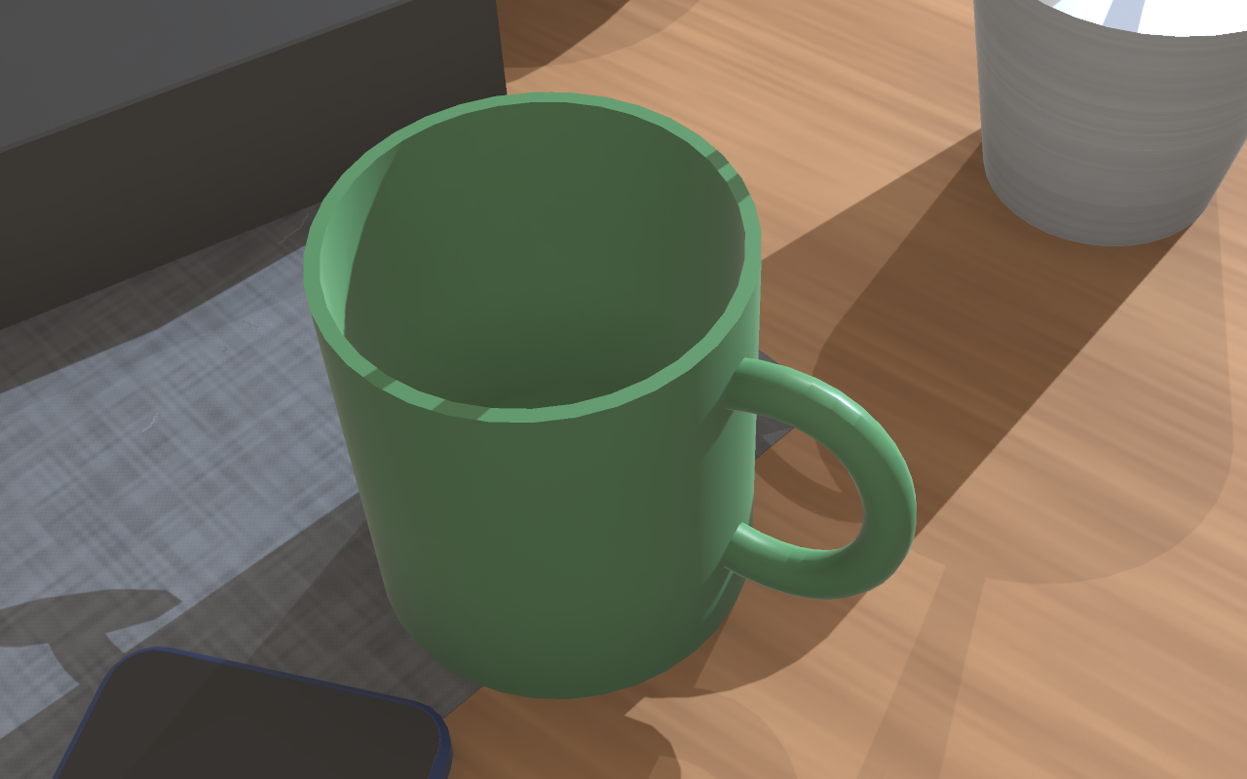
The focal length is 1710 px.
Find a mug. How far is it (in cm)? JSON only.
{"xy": [557, 310], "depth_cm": 38.4}
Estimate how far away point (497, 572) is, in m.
0.323
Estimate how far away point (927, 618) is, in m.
0.367
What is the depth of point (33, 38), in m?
0.420
